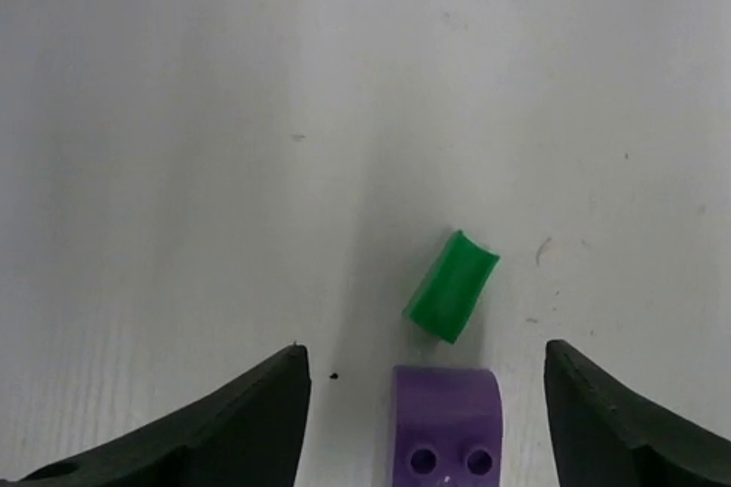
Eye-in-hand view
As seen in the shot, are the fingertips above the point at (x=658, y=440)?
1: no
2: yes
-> 2
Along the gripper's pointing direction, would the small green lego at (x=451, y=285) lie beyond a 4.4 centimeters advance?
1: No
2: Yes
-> 1
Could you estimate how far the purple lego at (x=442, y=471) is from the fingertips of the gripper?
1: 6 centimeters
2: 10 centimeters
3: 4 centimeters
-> 3
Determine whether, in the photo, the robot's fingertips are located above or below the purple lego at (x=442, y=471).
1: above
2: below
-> 1
